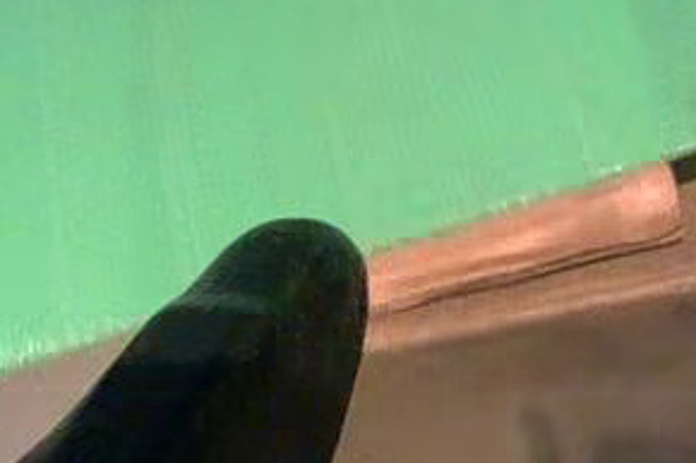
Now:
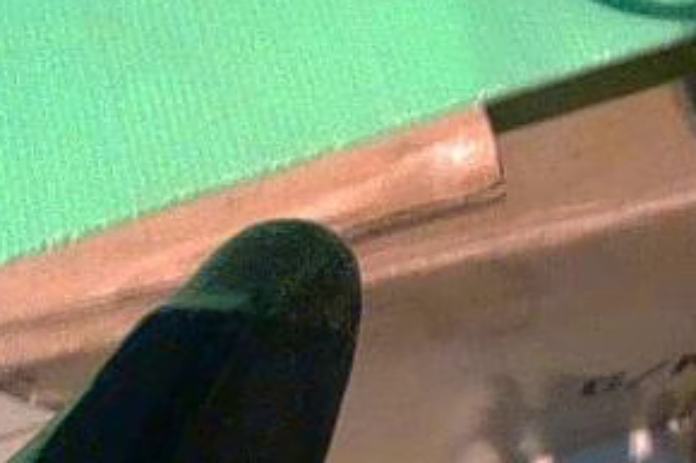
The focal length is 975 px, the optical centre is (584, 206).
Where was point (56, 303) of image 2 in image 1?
hidden
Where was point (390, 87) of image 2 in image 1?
[590, 141]
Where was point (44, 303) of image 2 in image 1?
hidden
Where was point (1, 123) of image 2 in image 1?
[253, 161]
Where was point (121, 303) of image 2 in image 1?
hidden
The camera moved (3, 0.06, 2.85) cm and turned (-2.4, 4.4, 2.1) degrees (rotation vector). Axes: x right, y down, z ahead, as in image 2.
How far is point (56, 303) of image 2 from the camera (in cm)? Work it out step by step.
Match in image 1: hidden, so can't triangulate
Depth by eye: about 23.4 cm
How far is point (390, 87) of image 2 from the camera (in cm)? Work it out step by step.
Match in image 1: (590, 141)
Lens distortion: small
Corrected for the turn = (590, 141) rotated by (2.4, -4.4, -2.1) degrees = (512, 101)
Shift in x = 512 - 390 = 122 px
Pixels from centre = 512 - 584 = -72 px
Depth = (focal length * move right - pixels from centre * move ahead) / shift = (975 * 3 - (-72) * 2.85) / 122 = (2925 - (-205.2)) / 122 = 3130.2 / 122 = 25.7 cm
